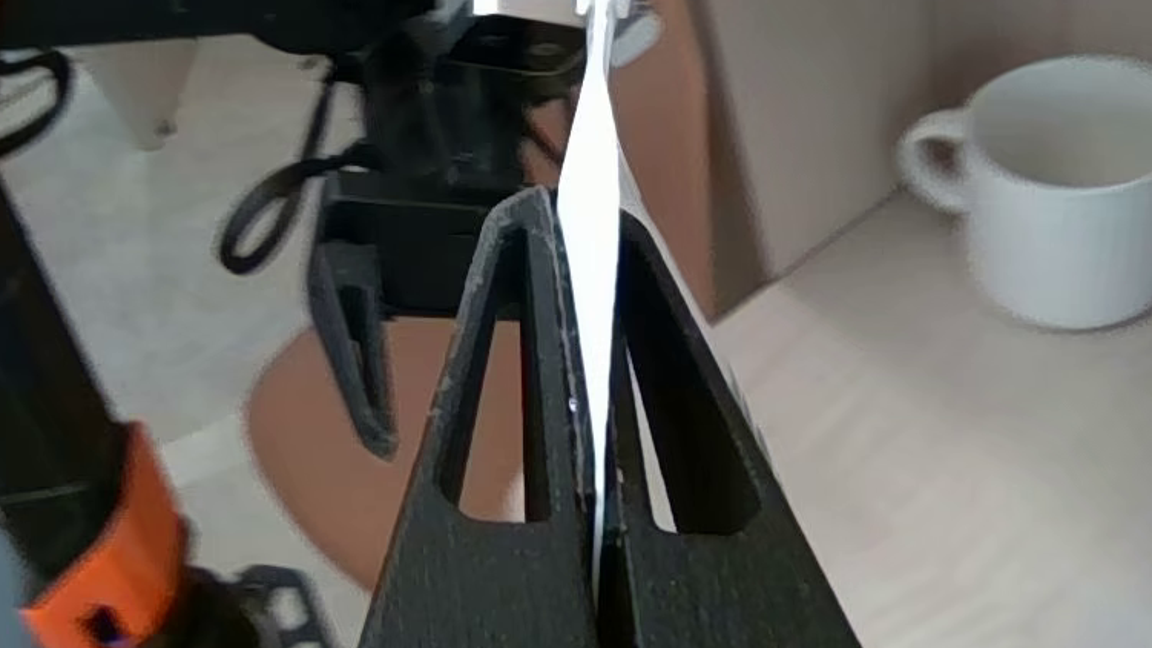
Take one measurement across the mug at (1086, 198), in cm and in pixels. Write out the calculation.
Real size ≈ 12.4 cm
Endpoints: (1014, 69), (1149, 310)
Apparent size = √((1149 − 1014)² + (310 − 69)²) = 276 px
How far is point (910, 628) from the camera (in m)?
0.402
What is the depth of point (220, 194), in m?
2.026
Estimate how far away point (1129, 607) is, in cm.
37.6
